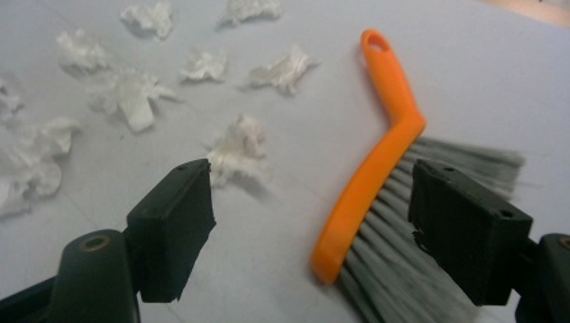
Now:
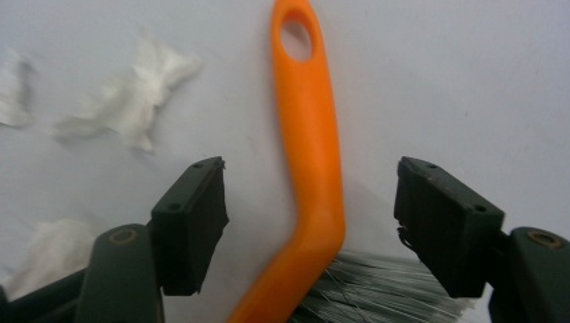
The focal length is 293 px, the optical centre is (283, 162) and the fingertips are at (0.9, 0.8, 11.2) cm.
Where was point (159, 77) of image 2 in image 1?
[301, 61]
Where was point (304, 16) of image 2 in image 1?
[379, 38]
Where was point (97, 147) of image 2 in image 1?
[264, 90]
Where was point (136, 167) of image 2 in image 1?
[283, 103]
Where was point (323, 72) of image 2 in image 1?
[392, 59]
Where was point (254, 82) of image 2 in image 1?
[351, 70]
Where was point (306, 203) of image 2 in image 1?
[391, 114]
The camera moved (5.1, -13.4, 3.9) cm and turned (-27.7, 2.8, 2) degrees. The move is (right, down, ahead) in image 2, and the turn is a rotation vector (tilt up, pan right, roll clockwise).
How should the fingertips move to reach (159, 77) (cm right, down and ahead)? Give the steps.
Match in image 1: (301, 61)
Lens distortion: small
Corrected for the turn = (301, 61) rotated by (27.7, -2.8, -2) degrees = (282, -149)
Disparity in y = -149 - 77 = -226 px
Pixels from centre = -149 - 162 = -311 px
Depth = (focal length * move down - pixels from centre * move ahead) / disparity = (293 * (-13.4) - (-311) * 3.9) / (-226) = (-3926.2 - (-1212.9)) / (-226) = -2713.3 / (-226) = 12.0 cm
Right of the camera = (x - centre x) * depth / focal length = (159 - 283) * 12.0 / 293 = -5.1 cm
Down from the camera = (y - centre y) * depth / focal length = (77 - 162) * 12.0 / 293 = -3.5 cm
From the fingertips = (right, down, depth) - fingertips = (-5.1, -3.5, 12.0) - (0.9, 0.8, 11.2) = (-6.0, -4.3, 0.8) cm
Is that point where the fingertips would close? no
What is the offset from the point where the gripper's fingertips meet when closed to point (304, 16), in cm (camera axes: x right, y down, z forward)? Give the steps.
Match in image 1: (379, 38)
Lens distortion: small
Corrected for the turn = (379, 38) rotated by (27.7, -2.8, -2) degrees = (393, -195)
Disparity in y = -195 - 16 = -211 px
Pixels from centre = -195 - 162 = -357 px
Depth = (focal length * move down - pixels from centre * move ahead) / disparity = (293 * (-13.4) - (-357) * 3.9) / (-211) = (-3926.2 - (-1392.3)) / (-211) = -2533.9 / (-211) = 12.0 cm
Right of the camera = (x - centre x) * depth / focal length = (304 - 283) * 12.0 / 293 = 0.9 cm
Down from the camera = (y - centre y) * depth / focal length = (16 - 162) * 12.0 / 293 = -6.0 cm
From the fingertips = (right, down, depth) - fingertips = (0.9, -6.0, 12.0) - (0.9, 0.8, 11.2) = (0.0, -6.8, 0.8) cm
Is that point where the fingertips would close? no
